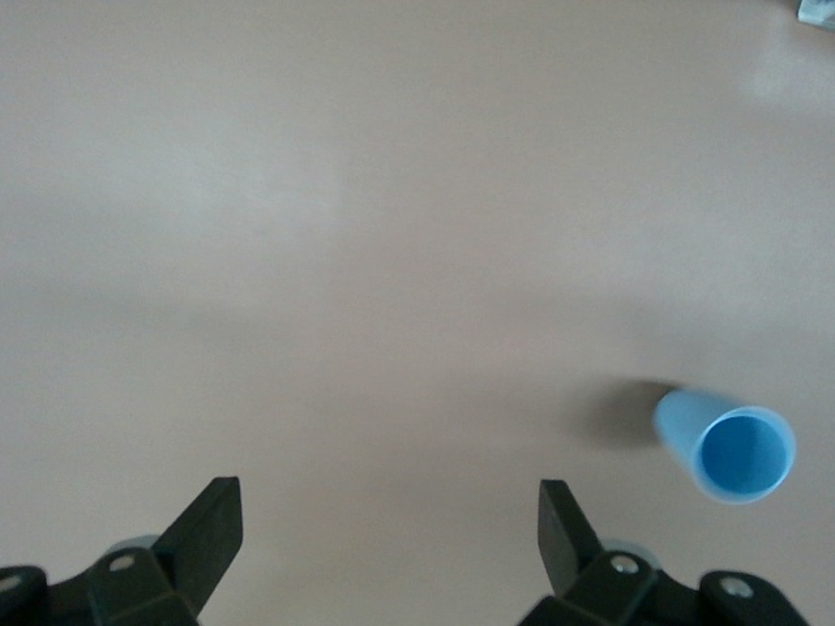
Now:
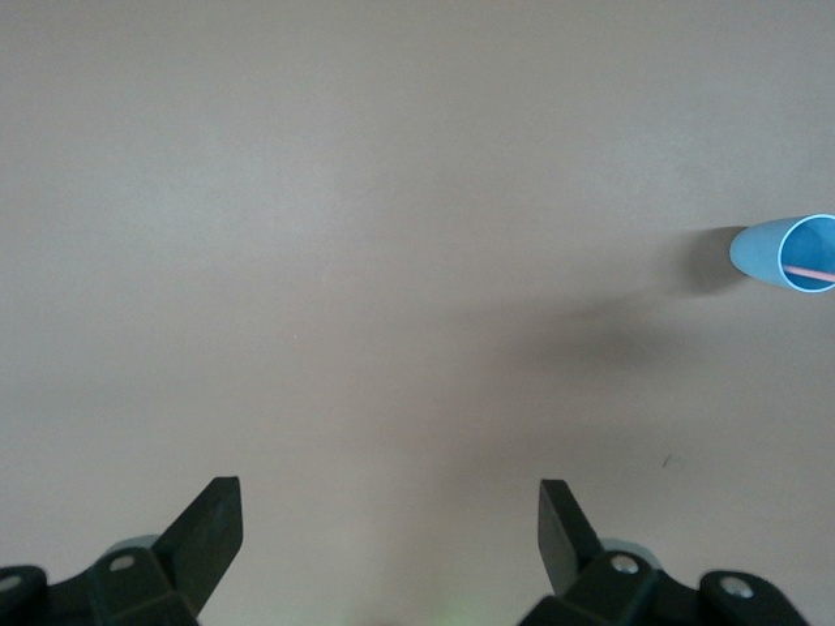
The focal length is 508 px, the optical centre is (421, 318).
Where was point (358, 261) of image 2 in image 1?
[221, 309]
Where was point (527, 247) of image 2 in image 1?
[422, 344]
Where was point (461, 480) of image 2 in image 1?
[285, 589]
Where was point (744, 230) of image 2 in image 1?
[676, 391]
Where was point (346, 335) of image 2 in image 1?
[188, 391]
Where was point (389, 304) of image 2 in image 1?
[246, 368]
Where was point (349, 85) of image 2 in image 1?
[256, 103]
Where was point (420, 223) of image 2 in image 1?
[303, 285]
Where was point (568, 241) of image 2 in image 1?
[471, 351]
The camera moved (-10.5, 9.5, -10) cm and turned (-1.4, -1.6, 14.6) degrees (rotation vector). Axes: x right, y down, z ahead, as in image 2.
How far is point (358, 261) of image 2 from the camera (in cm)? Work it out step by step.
Match in image 1: (221, 309)
Lens distortion: small
Corrected for the turn = (221, 309) rotated by (1.4, 1.6, -14.6) degrees = (240, 345)
Disparity in x = 240 - 358 = -118 px
Pixels from centre = 240 - 421 = -181 px
Depth = (focal length · move right - pixels from centre · move ahead) / disparity = (508 · (-10.5) - (-181) · (-10)) / (-118) = (-5334 - 1810) / (-118) = -7144 / (-118) = 60.5 cm
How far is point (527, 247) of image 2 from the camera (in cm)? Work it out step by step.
Match in image 1: (422, 344)
Lens distortion: small
Corrected for the turn = (422, 344) rotated by (1.4, 1.6, -14.6) degrees = (441, 329)
Disparity in x = 441 - 527 = -86 px
Pixels from centre = 441 - 421 = 20 px
Depth = (focal length · move right - pixels from centre · move ahead) / disparity = (508 · (-10.5) - 20 · (-10)) / (-86) = (-5334 - (-200)) / (-86) = -5134 / (-86) = 59.7 cm
